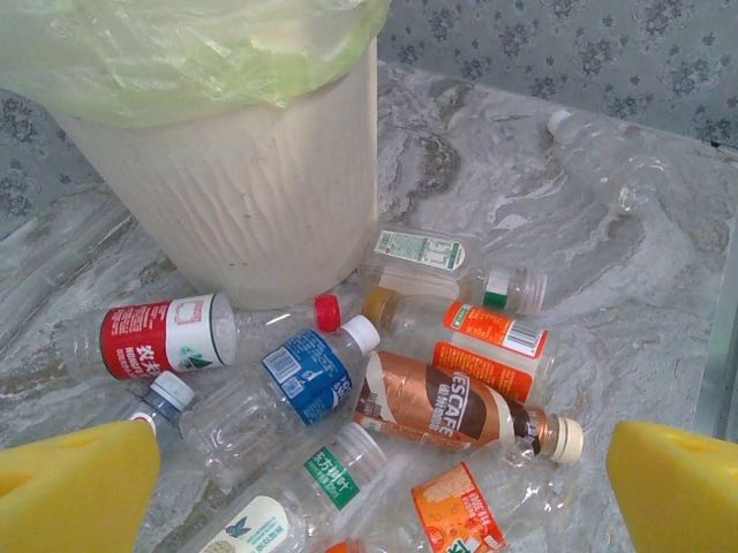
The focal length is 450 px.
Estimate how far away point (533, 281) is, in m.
0.38
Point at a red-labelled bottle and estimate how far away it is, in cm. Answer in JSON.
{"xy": [162, 336], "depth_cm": 35.8}
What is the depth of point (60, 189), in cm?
55.4
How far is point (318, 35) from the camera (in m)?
0.24
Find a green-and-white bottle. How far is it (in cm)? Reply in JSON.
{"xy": [444, 259], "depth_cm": 38.6}
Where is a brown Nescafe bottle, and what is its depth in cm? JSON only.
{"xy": [450, 403], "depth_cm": 31.4}
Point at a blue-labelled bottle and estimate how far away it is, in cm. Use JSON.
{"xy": [302, 375], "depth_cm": 32.9}
